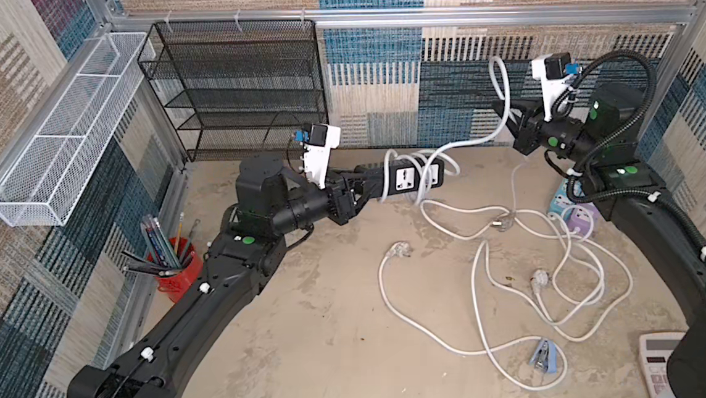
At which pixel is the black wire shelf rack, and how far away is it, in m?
(210, 74), 1.083 m
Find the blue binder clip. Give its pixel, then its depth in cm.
(545, 356), 86.5 cm
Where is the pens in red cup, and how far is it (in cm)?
(164, 259), 91.9 cm
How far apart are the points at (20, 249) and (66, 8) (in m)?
0.437
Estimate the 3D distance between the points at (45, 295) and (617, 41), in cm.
121.9
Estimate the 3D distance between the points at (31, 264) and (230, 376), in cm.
37.8
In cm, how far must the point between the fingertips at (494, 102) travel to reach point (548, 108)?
11.1
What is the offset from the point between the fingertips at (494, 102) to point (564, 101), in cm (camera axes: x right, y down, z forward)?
8.0, 1.9, -9.7
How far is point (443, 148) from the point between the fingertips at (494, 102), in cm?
12.8
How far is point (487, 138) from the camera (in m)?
0.715
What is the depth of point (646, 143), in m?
1.190
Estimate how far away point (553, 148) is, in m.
0.707
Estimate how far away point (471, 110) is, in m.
1.190
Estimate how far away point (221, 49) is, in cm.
103.6
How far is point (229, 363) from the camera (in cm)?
88.9
